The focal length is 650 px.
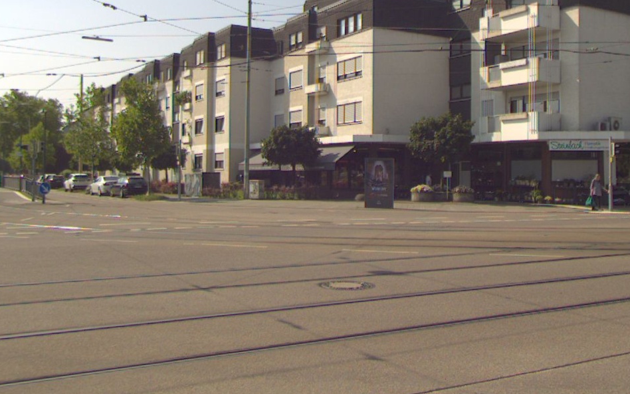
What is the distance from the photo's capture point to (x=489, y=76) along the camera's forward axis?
3668cm

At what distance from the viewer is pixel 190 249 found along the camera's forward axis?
39.4 feet

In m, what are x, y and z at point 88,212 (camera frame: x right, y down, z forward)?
(-7.41, 0.49, 21.40)

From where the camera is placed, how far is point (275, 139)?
38.2 meters

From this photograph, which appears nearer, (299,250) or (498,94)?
(299,250)

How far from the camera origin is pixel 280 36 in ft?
163

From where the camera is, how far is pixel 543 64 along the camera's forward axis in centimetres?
3416

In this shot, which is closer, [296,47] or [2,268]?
[2,268]

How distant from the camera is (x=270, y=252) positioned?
1168 centimetres

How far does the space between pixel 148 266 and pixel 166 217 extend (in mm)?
10043

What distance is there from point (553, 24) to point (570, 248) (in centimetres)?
2498

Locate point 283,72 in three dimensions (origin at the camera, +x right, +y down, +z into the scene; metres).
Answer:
(-2.36, -8.90, 47.99)

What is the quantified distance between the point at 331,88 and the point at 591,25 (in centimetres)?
1633

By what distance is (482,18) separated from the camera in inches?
1455

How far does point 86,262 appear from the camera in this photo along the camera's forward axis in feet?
33.4

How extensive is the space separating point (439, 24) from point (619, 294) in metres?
27.7

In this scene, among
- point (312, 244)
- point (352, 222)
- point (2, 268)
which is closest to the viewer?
point (2, 268)

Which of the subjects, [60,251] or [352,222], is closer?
[60,251]

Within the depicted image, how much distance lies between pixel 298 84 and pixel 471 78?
12326mm

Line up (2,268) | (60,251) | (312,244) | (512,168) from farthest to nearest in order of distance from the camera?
(512,168), (312,244), (60,251), (2,268)

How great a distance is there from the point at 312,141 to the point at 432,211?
587 inches

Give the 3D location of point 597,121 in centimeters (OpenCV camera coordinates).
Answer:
(1471, -380, 3399)

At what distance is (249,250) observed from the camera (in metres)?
12.1
